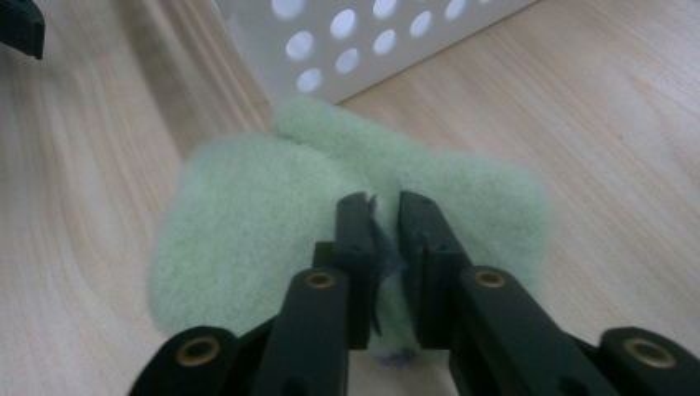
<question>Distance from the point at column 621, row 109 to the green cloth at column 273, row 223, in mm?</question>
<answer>About 131 mm apart.</answer>
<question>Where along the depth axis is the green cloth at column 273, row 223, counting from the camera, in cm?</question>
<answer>The depth is 10 cm.</answer>
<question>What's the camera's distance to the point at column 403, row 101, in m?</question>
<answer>The depth is 0.14 m.</answer>
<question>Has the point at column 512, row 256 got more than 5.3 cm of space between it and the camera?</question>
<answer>yes</answer>
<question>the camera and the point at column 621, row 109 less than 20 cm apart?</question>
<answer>yes</answer>
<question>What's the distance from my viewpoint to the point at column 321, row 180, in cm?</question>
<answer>That's 11 cm.</answer>
